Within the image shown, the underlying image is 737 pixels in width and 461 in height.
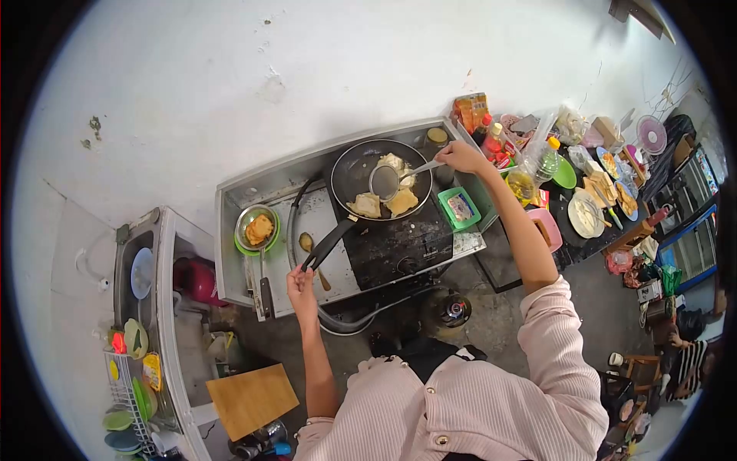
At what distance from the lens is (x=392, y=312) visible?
123.1 cm

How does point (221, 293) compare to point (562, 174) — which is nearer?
point (221, 293)

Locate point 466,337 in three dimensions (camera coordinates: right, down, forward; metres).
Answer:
(0.550, 0.601, 1.237)

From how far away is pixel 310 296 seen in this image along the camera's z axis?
1.345 feet

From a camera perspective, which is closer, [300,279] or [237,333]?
[300,279]

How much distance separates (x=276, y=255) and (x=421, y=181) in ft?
1.63

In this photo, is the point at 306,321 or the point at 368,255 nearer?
the point at 306,321

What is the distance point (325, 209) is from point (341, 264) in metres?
0.19

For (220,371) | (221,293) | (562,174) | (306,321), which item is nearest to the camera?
(306,321)

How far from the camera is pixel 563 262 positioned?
1.982ft

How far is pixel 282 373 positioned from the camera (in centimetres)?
112.2

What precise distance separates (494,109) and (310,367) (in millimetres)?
949

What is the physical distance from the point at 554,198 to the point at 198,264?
1673 millimetres

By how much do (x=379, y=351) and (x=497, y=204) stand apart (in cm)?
114.2

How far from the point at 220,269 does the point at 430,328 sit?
3.523 ft

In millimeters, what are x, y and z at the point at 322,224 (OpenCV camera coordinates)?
(-165, -38, 754)

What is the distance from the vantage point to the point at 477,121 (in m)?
0.71

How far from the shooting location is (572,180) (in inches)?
26.34

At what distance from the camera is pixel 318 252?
0.47 m

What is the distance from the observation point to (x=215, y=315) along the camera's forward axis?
129.0 centimetres

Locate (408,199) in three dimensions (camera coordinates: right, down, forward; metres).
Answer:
(0.087, -0.094, 0.589)

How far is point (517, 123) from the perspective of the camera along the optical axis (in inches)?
26.52

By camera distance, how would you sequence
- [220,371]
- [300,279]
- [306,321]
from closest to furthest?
[306,321]
[300,279]
[220,371]
